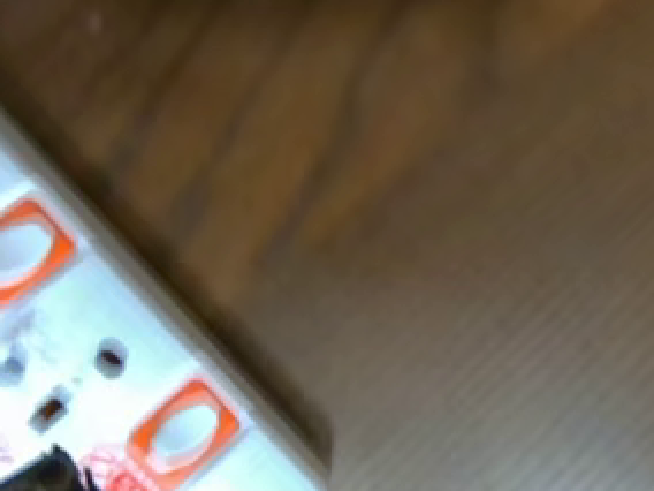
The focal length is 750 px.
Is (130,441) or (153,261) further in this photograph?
(153,261)

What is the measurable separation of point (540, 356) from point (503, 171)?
0.049 metres

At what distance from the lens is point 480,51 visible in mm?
185

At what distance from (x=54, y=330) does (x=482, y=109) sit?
0.368 ft

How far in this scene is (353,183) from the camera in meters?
0.190

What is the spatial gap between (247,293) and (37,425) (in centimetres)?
5.4

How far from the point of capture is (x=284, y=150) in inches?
7.49

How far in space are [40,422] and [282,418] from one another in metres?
0.056

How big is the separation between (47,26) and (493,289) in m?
0.127

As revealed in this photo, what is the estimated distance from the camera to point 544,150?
18.7cm

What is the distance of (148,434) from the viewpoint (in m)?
0.174

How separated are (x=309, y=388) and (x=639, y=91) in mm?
115

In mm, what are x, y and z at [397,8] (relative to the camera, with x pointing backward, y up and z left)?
(-185, 59, -18)

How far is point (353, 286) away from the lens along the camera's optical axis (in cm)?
19.3

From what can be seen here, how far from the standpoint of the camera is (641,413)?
19.0cm

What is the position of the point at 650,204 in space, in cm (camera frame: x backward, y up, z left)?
(-18.7, 1.1, -8.5)

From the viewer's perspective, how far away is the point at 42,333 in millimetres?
173

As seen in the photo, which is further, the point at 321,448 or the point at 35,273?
the point at 321,448

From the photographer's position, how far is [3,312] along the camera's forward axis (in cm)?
17.2

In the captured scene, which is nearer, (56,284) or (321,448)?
(56,284)

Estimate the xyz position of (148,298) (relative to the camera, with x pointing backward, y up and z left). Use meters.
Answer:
(-0.182, -0.012, 0.040)
